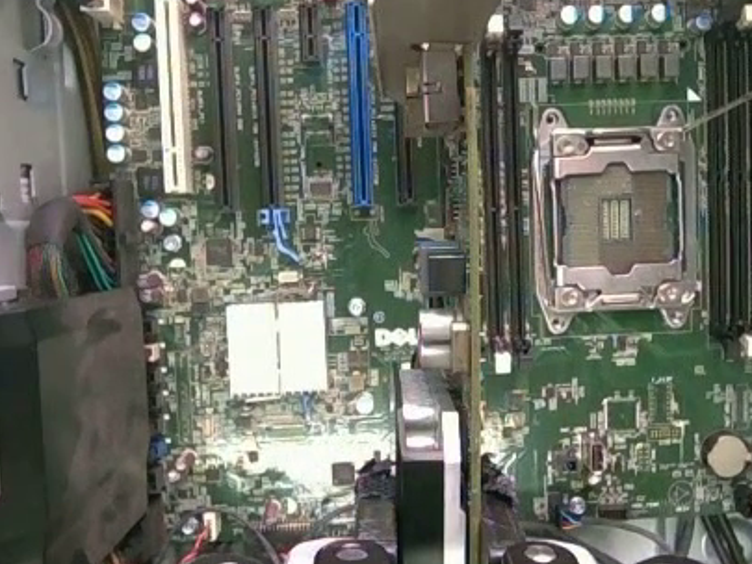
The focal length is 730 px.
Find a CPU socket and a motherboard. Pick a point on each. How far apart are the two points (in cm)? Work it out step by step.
CPU socket: pixel (615, 190), depth ≈ 33.5 cm
Motherboard: pixel (645, 349), depth ≈ 34.3 cm
Gap in the image plane ≈ 7.6 cm
Depth gap = 34.3 - 33.5 = 0.8 cm
Total distance = √(gap in the image plane² + depth gap²) = √(7.6² + 0.8²) = 7.6 cm
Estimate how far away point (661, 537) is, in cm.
35.7
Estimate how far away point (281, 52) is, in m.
0.330
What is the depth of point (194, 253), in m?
0.333
